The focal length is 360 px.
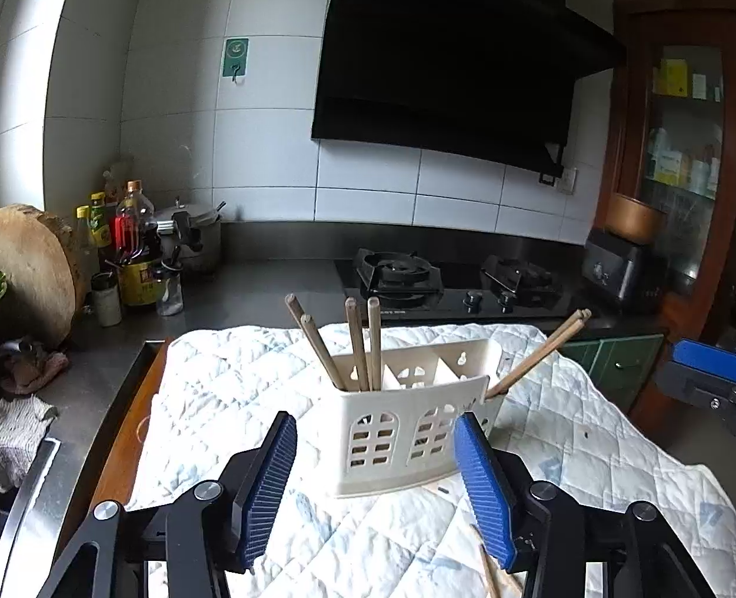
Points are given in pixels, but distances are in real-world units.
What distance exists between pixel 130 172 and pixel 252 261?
1.646 ft

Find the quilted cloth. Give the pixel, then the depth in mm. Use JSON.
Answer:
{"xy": [324, 584], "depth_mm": 236}

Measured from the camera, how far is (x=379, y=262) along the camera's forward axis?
1013 mm

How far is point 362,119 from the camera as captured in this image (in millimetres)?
957

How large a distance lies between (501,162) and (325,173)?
57.3 cm

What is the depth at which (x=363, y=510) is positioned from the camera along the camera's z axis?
316mm

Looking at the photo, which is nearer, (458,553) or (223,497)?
(223,497)

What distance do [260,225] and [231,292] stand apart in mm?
301

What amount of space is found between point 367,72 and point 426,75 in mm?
174

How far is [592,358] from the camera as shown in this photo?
35.00 inches

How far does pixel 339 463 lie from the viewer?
12.22 inches

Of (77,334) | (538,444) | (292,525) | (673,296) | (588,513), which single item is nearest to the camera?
(588,513)

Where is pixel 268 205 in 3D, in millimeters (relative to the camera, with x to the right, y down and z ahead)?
(-305, -290, 1067)

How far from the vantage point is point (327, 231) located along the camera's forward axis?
1118 mm

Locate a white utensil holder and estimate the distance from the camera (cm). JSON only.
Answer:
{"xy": [410, 425], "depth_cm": 30.8}

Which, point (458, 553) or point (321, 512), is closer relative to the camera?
point (458, 553)

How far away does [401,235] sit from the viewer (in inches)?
46.17

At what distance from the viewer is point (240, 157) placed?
3.242 ft

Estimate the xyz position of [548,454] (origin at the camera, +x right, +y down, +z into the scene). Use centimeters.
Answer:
(23.4, 19.8, 39.7)
